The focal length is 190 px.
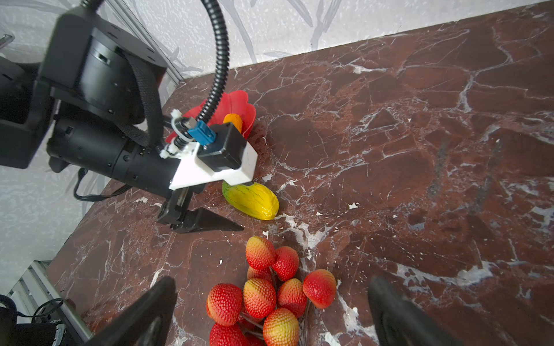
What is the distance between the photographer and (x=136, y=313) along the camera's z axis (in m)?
0.07

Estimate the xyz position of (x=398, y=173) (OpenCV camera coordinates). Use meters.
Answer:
(0.185, -0.001, 0.280)

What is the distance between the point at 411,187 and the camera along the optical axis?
26.6 centimetres

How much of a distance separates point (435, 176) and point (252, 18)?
0.56m

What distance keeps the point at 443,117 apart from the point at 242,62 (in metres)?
0.59

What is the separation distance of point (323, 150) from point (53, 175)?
2.497 ft

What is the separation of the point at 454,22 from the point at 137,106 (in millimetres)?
562

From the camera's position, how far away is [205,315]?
0.948 ft

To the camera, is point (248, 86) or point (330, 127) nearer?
point (330, 127)

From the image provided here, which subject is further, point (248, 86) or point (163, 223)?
point (248, 86)

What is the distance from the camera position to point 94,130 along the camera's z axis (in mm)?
178

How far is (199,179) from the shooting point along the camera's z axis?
185 millimetres

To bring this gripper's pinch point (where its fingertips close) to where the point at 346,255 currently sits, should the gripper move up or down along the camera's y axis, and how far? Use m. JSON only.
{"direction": "down", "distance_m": 0.049}

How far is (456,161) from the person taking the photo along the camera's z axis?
25.9 centimetres

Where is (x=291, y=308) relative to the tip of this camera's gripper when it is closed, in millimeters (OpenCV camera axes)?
(26, 92, 126)

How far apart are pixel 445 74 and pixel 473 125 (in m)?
0.11

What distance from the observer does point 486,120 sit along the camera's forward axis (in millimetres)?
270

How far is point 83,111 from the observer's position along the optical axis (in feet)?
0.58

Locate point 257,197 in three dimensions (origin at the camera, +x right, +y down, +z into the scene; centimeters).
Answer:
(-1.9, 3.3, 29.9)

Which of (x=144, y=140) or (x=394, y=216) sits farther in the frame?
(x=394, y=216)

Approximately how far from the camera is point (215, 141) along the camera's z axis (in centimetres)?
16.1

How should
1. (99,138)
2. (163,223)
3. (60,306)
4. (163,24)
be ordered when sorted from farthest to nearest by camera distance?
(163,24)
(60,306)
(163,223)
(99,138)

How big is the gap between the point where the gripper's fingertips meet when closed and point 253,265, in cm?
15.2

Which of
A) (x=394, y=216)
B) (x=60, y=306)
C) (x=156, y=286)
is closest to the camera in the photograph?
(x=156, y=286)

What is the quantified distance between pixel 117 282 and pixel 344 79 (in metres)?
0.61

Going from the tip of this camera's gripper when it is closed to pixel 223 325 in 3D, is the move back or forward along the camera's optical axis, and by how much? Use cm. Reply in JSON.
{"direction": "forward", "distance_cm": 10.8}

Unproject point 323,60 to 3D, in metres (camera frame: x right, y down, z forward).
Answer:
(0.133, -0.264, 0.481)
